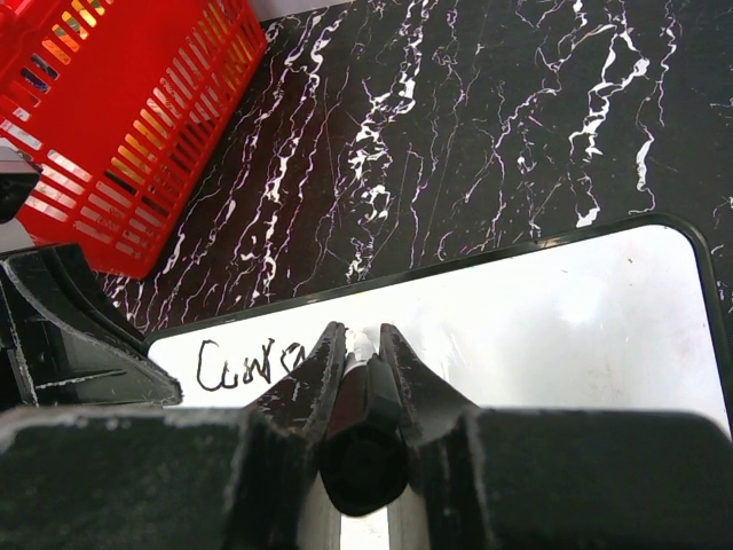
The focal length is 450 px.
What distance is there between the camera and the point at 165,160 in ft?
1.638

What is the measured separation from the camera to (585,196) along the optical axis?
1.157 ft

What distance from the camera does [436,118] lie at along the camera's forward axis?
0.450m

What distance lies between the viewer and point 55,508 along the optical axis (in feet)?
0.097

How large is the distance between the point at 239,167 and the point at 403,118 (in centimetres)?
20.7

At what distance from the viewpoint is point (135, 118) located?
0.456 metres

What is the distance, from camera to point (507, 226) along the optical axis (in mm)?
368

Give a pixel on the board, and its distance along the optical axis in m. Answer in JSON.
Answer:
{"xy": [550, 332], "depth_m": 0.200}

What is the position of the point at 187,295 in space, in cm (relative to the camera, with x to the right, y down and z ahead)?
(-19.7, 1.6, 47.8)

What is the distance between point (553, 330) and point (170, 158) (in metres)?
0.463

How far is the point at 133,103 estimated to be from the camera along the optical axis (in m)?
0.451

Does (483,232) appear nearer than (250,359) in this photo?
No

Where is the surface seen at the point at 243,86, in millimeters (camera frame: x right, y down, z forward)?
(-170, -257, 594)

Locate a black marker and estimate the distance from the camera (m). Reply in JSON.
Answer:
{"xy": [364, 424], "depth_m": 0.077}

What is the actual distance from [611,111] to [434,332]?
0.291 metres

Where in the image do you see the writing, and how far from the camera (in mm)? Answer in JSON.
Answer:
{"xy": [246, 364], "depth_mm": 247}

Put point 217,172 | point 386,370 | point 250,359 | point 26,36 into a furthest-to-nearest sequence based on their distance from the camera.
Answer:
point 217,172 → point 26,36 → point 250,359 → point 386,370

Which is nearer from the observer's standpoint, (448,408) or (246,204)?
(448,408)

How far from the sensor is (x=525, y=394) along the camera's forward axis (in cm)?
20.8

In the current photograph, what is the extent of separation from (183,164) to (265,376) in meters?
0.376
